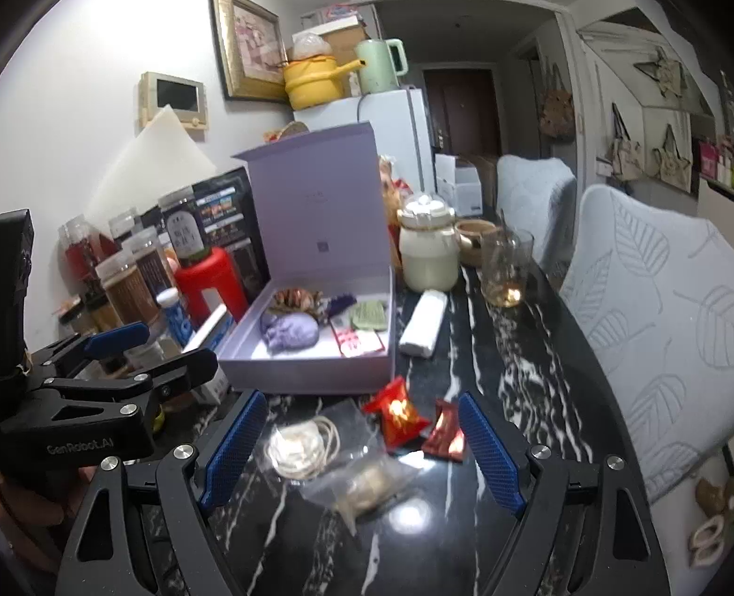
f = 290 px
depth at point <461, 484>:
20.8 cm
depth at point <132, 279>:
27.1 cm
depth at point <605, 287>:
33.4 cm
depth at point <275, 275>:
50.7 cm
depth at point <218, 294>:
37.8 cm
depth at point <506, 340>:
35.9 cm
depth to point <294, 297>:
45.5 cm
